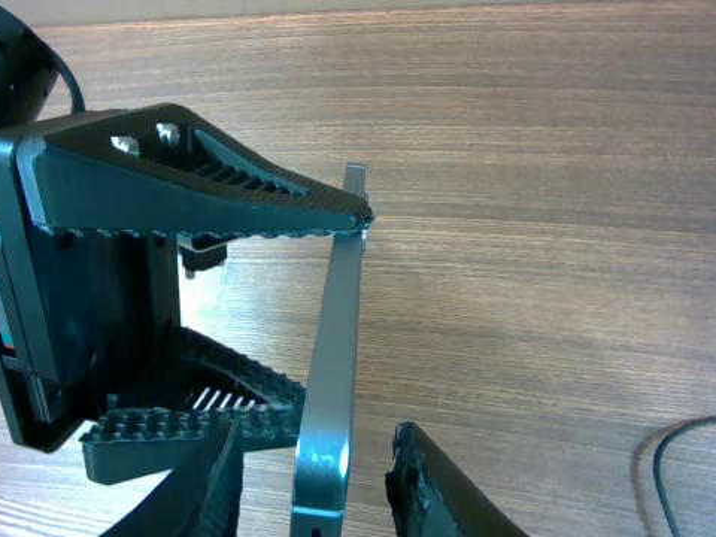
Is the camera closer to the surface at (185, 173) than to the surface at (394, 285)? Write 1 for yes and 0 for no.
Answer: 1
Find the real distance, not the image one, between the surface at (185, 173) and the surface at (146, 111).
Answer: approximately 38 millimeters
Where along the depth axis is the surface at (445, 504), counting from the camera?
Answer: approximately 63 millimeters
Which is nearer to us in this shot, the surface at (143, 66) or the surface at (230, 396)?
Answer: the surface at (230, 396)
depth from camera for the surface at (434, 510)
Answer: approximately 67 millimeters
depth of the surface at (146, 111)
Answer: approximately 141 millimeters
